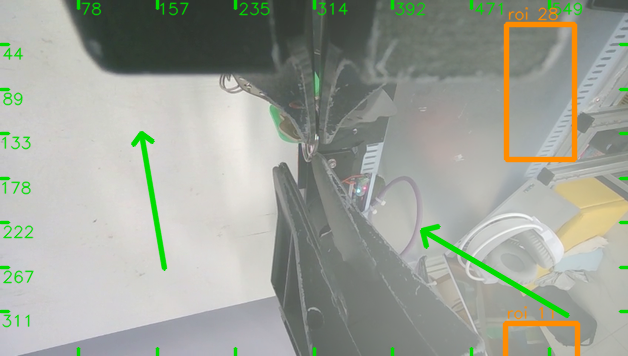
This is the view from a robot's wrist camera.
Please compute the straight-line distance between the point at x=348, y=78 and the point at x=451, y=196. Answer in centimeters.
Around 58.0 cm
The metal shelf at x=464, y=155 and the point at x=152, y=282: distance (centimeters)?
Around 56.0 cm
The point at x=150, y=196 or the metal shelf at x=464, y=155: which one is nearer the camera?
The point at x=150, y=196
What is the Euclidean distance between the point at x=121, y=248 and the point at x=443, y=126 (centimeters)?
Around 50.4 cm
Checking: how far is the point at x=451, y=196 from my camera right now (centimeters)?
Around 59.6 cm
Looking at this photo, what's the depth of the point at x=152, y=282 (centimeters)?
Around 52.4 cm
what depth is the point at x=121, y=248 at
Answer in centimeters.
Around 45.6 cm
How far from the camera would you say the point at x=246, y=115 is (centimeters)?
Around 37.4 cm
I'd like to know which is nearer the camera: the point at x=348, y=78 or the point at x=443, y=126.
The point at x=348, y=78
